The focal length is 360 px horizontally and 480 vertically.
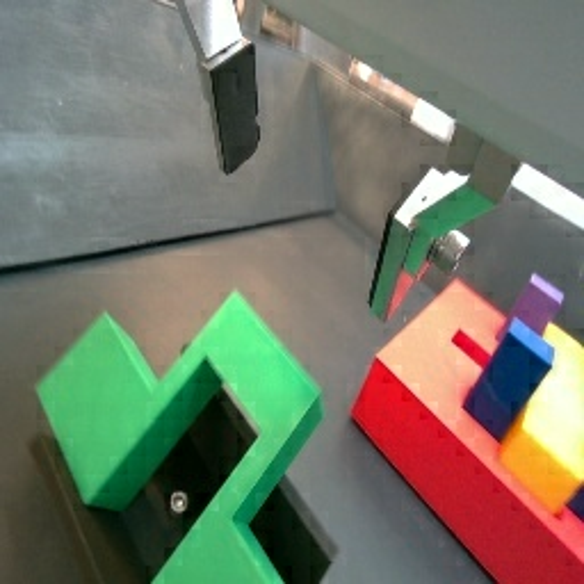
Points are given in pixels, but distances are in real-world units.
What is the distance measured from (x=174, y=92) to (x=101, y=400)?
1.003ft

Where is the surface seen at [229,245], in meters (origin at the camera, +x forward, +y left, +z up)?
(0.415, 0.066, 0.040)

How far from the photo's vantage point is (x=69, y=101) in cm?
31.3

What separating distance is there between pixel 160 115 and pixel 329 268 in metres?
0.24

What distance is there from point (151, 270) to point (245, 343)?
0.20m

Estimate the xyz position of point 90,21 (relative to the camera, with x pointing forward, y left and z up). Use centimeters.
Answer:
(33.7, 18.7, 19.3)

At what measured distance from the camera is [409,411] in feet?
0.86

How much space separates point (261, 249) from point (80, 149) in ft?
0.67

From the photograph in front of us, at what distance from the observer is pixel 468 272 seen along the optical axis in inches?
19.74

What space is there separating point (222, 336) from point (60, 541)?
109 millimetres

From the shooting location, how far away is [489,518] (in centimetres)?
23.6

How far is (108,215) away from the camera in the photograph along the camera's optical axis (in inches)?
12.74

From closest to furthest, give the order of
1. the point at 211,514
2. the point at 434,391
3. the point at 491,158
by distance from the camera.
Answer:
the point at 491,158
the point at 211,514
the point at 434,391

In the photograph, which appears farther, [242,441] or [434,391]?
[434,391]

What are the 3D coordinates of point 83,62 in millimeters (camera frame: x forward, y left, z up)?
(327, 188, 159)

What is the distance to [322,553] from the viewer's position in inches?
6.40

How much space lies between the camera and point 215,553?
5.55 inches

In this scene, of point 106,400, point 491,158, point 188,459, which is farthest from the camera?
point 188,459

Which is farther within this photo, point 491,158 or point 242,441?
point 242,441

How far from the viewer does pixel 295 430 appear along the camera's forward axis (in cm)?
15.7

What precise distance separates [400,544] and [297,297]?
20.8 centimetres

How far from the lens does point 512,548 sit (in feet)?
0.75

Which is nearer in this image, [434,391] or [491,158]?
[491,158]
